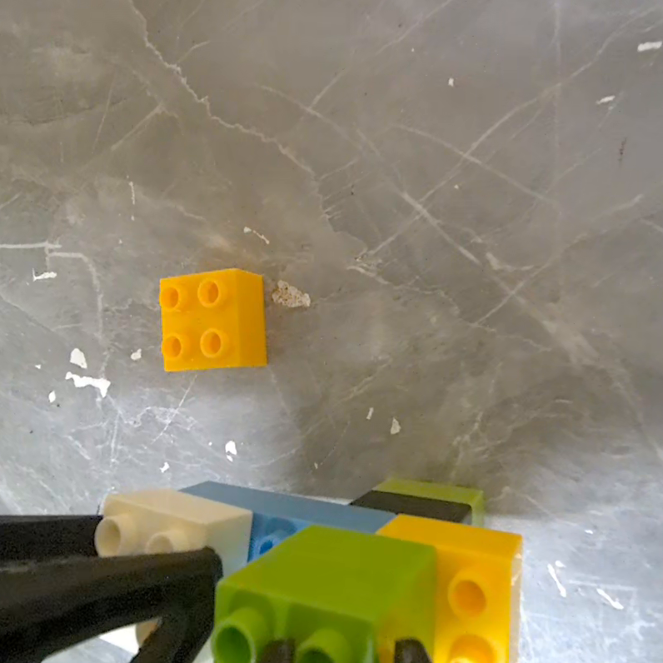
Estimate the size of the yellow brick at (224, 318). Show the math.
Physical size ≈ 3.3 cm
Endpoints: (162, 322), (264, 317)
Apparent size = √((264 − 162)² + (322 − 317)²) = 102 px
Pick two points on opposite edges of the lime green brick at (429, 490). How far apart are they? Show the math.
Physical size ≈ 3.0 cm
Endpoints: (392, 477), (485, 510)
Apparent size = √((485 − 392)² + (510 − 477)²) = 99 px
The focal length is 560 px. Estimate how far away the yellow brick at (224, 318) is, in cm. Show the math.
Depth = focal length × physical size ÷ apparent size = 560 × 3.3 ÷ 102 = 18.1 cm
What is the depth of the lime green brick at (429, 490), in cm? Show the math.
Depth = focal length × physical size ÷ apparent size = 560 × 3.0 ÷ 99 = 17.0 cm
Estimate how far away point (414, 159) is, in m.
0.175
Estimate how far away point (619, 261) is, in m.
0.156
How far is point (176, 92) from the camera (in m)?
0.203
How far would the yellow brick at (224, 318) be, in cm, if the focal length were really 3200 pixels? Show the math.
Depth = focal length × physical size ÷ apparent size = 3200 × 3.3 ÷ 102 = 103.5 cm
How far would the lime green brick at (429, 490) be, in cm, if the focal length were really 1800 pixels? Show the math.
Depth = focal length × physical size ÷ apparent size = 1800 × 3.0 ÷ 99 = 54.5 cm
